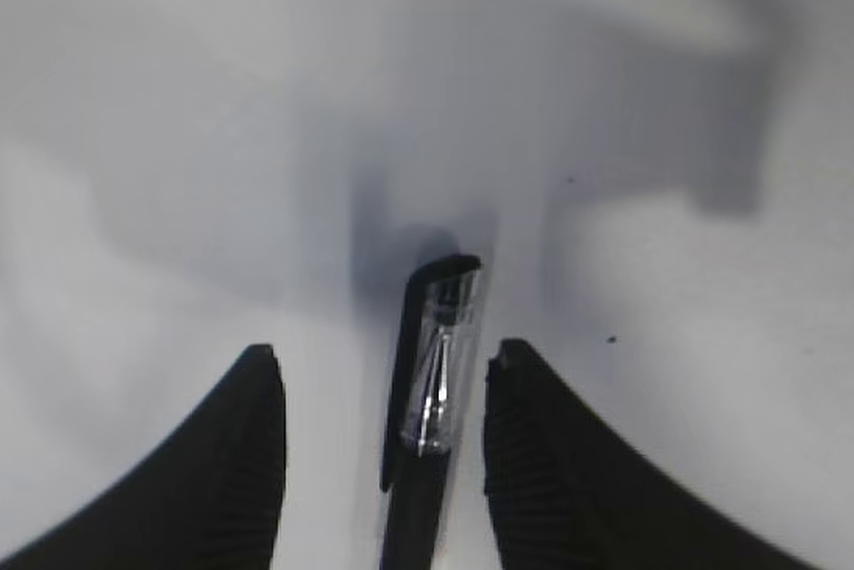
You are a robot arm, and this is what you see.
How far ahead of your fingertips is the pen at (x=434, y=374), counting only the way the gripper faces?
1.6 cm.
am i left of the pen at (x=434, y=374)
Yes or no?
Yes.
